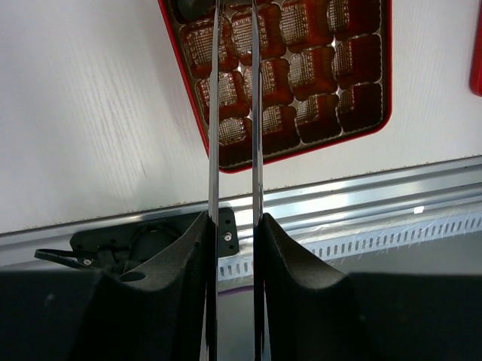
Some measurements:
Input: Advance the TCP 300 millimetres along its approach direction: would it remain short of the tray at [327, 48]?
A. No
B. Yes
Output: A
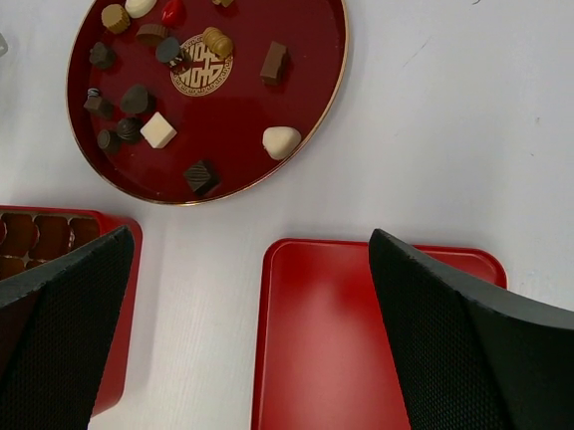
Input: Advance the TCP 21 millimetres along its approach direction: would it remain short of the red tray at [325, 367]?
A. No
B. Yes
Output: A
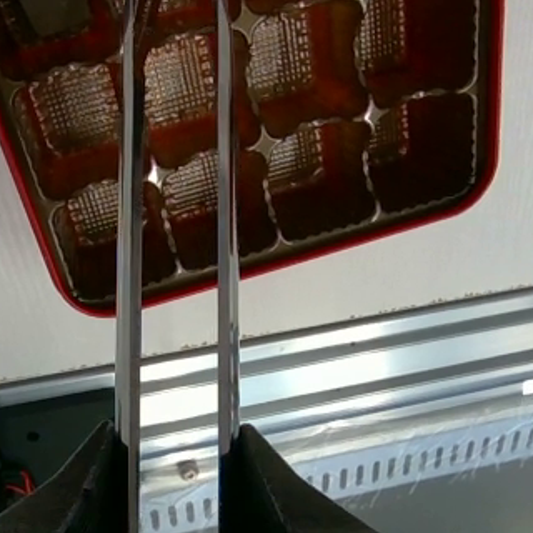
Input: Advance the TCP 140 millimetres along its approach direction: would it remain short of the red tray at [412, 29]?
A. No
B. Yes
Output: B
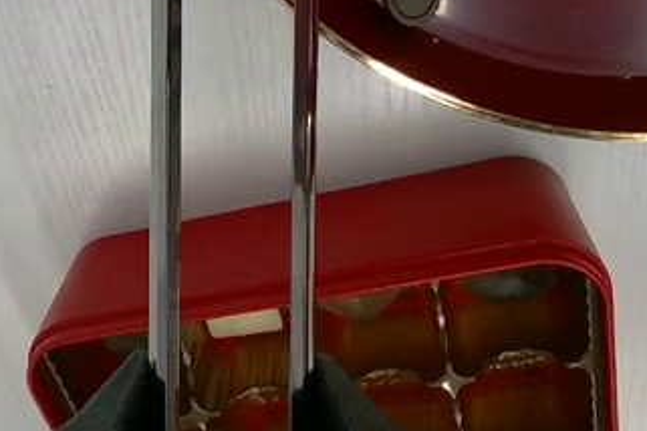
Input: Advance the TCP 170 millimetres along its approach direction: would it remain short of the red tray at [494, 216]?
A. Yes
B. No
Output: B
